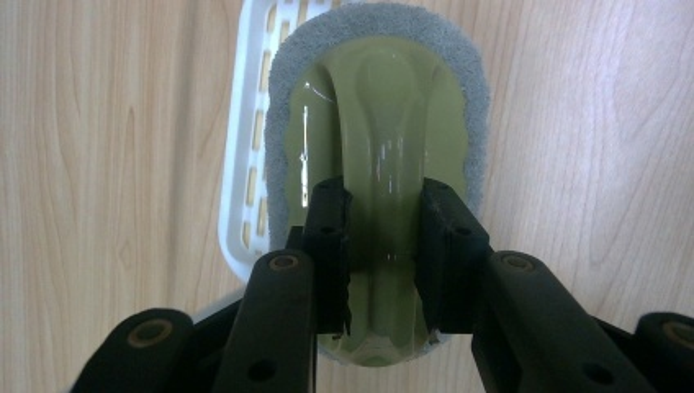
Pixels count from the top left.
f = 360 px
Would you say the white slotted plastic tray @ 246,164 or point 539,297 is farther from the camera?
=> white slotted plastic tray @ 246,164
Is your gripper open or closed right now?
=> My gripper is partly open, with its fingers on either side of a green handle.
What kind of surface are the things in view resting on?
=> They are on a light surface with a wood-grain pattern.
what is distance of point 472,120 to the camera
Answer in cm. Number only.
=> 12.4
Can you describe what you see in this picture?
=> Two black gripper fingers are on either side of the handle of an olive-green brush with a grey sponge-like edge, with a white slotted plastic tray partly beneath it on a light wood-grain surface.
